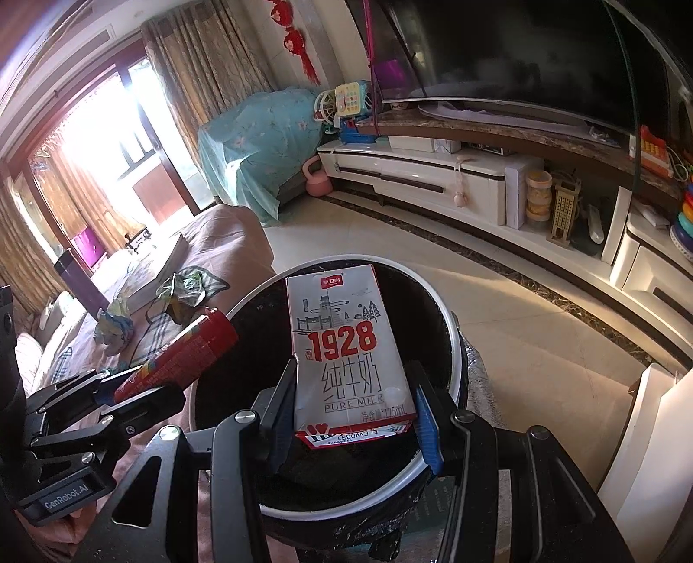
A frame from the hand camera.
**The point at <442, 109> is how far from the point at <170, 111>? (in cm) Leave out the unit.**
215.6

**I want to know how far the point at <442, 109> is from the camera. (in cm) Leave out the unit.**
80.2

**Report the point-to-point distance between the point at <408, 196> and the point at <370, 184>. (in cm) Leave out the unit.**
26.6

